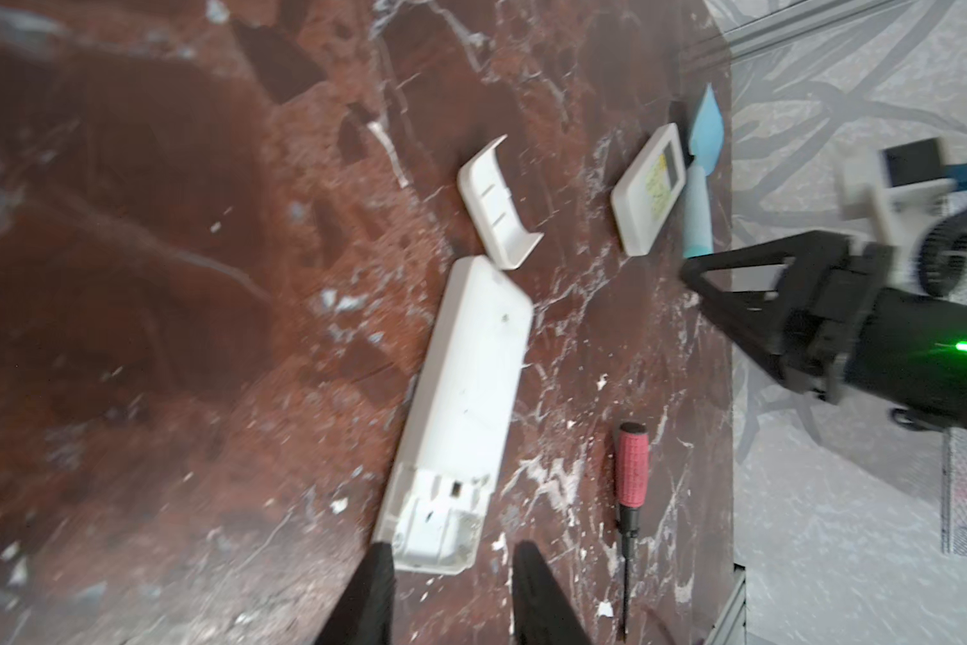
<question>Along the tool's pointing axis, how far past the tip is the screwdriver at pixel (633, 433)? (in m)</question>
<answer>0.184 metres</answer>
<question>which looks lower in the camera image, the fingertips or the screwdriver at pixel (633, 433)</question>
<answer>the fingertips</answer>
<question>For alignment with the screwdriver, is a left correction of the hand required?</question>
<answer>nope</answer>
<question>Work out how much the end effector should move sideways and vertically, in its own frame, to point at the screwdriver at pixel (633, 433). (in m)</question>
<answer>right 0.134 metres and down 0.122 metres</answer>
